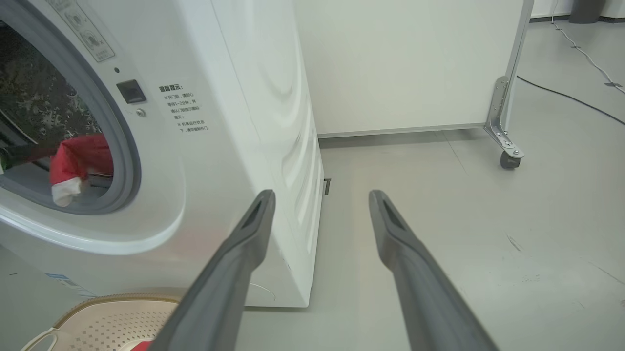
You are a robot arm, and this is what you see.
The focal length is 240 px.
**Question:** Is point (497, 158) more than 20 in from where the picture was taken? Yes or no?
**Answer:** yes

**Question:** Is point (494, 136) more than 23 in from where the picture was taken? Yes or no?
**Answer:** yes

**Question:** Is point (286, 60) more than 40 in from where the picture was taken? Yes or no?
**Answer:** no

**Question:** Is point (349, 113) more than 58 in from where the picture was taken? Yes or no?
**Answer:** no

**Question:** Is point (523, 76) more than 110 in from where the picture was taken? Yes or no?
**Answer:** no

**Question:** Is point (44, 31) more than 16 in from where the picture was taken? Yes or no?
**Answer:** no

